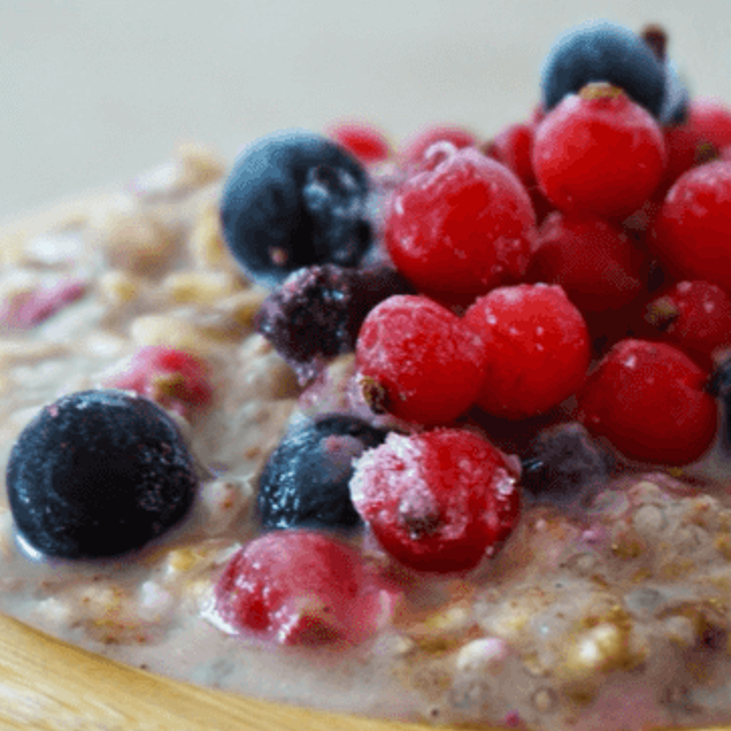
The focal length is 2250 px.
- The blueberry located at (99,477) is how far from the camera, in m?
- 0.161 metres.
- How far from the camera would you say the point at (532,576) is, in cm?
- 15.9 centimetres.
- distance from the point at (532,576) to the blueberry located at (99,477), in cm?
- 3.2 centimetres.
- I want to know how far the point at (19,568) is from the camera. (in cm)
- 16.5 centimetres.
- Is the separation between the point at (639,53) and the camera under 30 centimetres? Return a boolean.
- True
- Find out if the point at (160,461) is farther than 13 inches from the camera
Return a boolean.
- False
